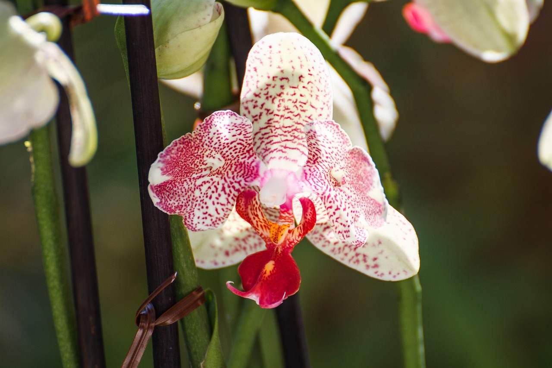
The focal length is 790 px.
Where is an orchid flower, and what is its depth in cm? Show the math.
Position in the image: (281, 180)
Edge pixels: (226, 112), (378, 278)
Size in the image = sqrt((378 - 226)^2 + (278 - 112)^2) = 225 px
True size ≈ 5.5 cm
Depth = focal length * true size / size in the image = 790 * 5.5 / 225 = 19.3 cm
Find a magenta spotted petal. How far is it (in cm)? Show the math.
Position in the image: (285, 96)
Edge pixels: (280, 168), (289, 33)
Size in the image = sqrt((289 - 280)^2 + (168 - 33)^2) = 135 px
True size ≈ 3.4 cm
Depth = focal length * true size / size in the image = 790 * 3.4 / 135 = 19.9 cm
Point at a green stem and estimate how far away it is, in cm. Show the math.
Position in the image: (52, 245)
Edge pixels: (37, 129), (70, 366)
Size in the image = sqrt((70 - 37)^2 + (366 - 129)^2) = 239 px
True size ≈ 6.3 cm
Depth = focal length * true size / size in the image = 790 * 6.3 / 239 = 20.8 cm
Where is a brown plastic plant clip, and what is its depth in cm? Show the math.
Position in the image: (163, 320)
Edge pixels: (122, 367), (199, 287)
Size in the image = sqrt((199 - 122)^2 + (367 - 287)^2) = 111 px
True size ≈ 2.6 cm
Depth = focal length * true size / size in the image = 790 * 2.6 / 111 = 18.5 cm
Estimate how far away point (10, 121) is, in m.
0.155
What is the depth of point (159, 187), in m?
0.177
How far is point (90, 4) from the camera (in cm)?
18.1
